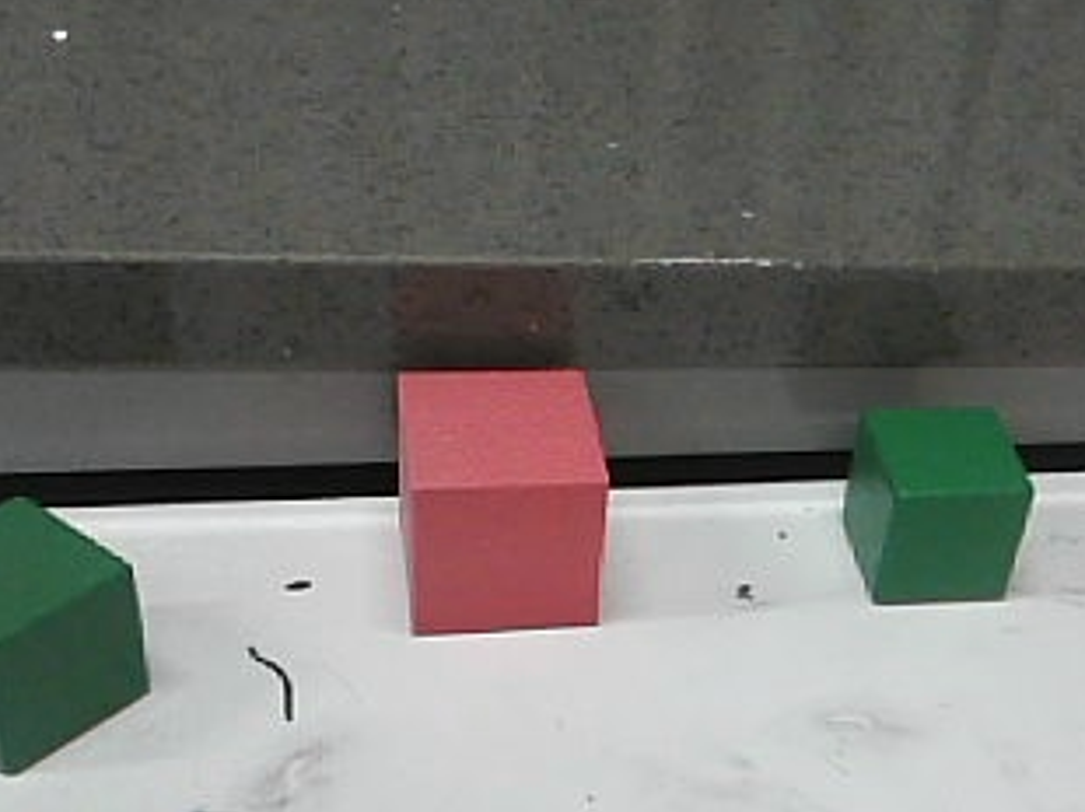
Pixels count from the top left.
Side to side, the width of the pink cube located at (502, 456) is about six centimetres.
